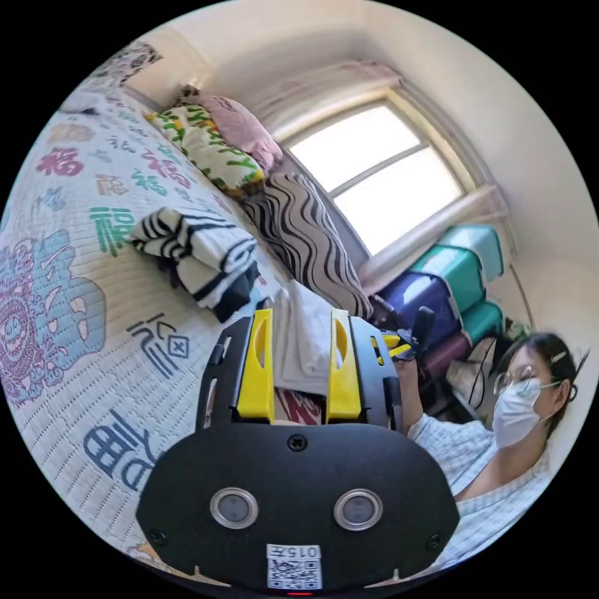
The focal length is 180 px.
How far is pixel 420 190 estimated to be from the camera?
4.072ft

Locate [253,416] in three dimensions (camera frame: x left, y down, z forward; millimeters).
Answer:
(20, 44, 60)

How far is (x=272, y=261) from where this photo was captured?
2.658 ft

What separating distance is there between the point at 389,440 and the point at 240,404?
0.057m

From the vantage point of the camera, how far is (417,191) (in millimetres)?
1249

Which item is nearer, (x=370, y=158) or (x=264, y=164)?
(x=264, y=164)

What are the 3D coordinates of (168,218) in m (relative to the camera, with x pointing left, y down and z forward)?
(0.158, -0.103, 0.155)

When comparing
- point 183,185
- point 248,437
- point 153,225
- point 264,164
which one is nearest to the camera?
point 248,437

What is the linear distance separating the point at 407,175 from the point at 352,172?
1.848ft

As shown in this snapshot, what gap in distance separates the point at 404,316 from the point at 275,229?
2.877 ft

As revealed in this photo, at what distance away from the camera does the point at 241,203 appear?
0.957 m

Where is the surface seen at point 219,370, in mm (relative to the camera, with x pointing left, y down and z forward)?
(39, 31, 74)

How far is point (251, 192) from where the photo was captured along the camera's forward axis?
969mm

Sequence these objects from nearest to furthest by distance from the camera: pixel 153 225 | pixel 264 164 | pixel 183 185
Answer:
1. pixel 153 225
2. pixel 183 185
3. pixel 264 164

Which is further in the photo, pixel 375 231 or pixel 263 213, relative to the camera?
pixel 375 231

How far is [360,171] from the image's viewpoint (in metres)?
1.285

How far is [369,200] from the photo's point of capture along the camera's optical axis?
1346 mm

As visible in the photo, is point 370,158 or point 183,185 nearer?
point 183,185

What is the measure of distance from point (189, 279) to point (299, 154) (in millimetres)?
1788

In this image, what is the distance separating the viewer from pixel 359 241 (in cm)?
132.2

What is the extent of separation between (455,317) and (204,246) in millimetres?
1150

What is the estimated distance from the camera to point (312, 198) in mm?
899

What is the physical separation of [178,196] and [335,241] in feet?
2.463
